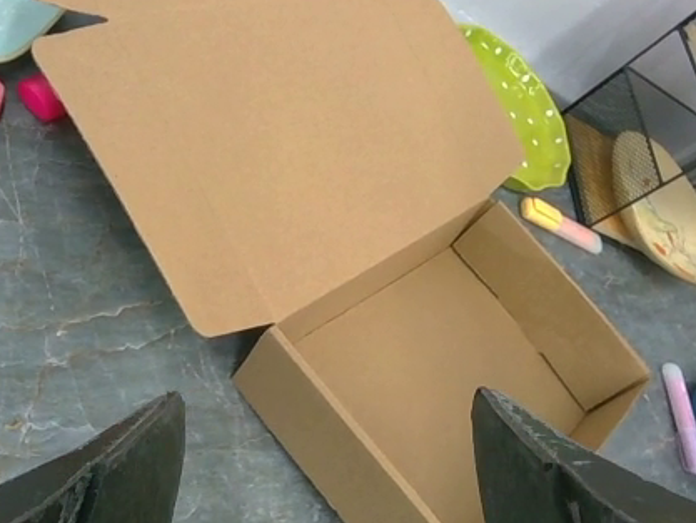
Q: how far forward along the approach axis is the box located at [297, 131] relative to the finger tips
[cm] A rough figure will do. Leave out the unit.
A: 26
Q: How far does the box located at [297, 131] sit to either side of the jaws, in cm? A rough figure will do. Leave out the unit. Use signs: + is right.
A: -2
